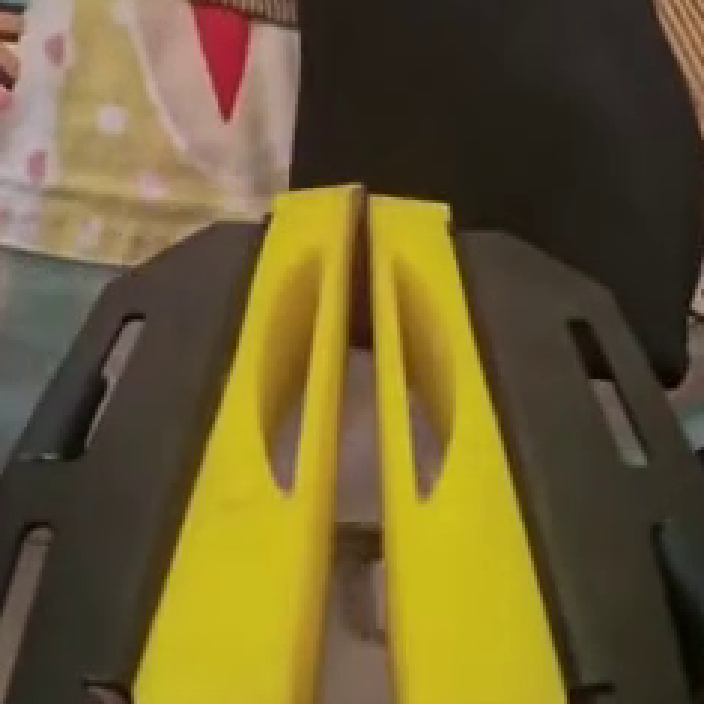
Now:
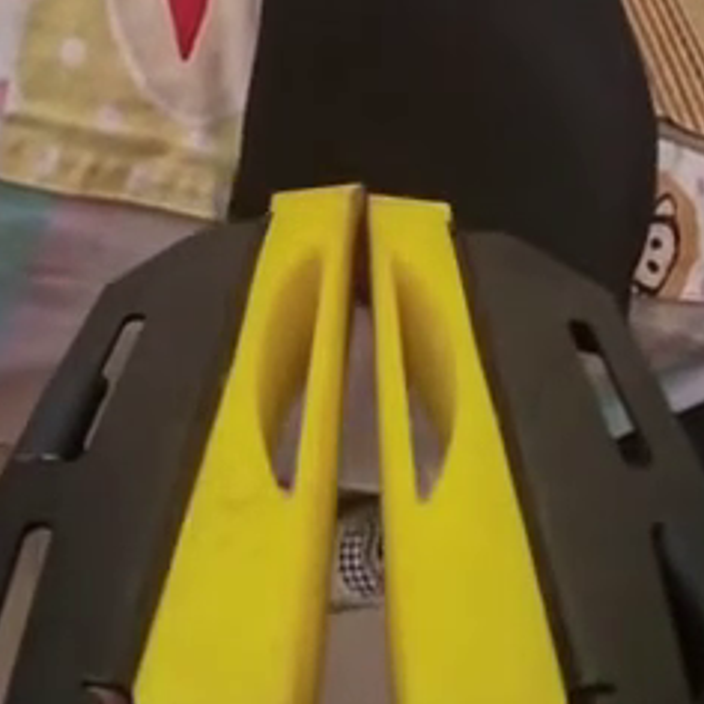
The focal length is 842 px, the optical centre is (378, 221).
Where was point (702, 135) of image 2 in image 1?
out of view
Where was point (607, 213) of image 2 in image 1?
[659, 245]
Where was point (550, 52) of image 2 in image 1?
[593, 82]
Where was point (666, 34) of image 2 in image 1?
out of view
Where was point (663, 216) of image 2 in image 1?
out of view
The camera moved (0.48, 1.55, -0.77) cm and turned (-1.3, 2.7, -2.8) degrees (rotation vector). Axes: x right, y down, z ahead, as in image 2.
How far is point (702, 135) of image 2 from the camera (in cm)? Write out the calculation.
In image 1: out of view, so can't triangulate
Depth ≈ 58.8 cm
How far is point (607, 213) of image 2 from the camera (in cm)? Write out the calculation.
In image 1: (659, 245)
Lens distortion: too large to triangulate
Depth ≈ 49.2 cm
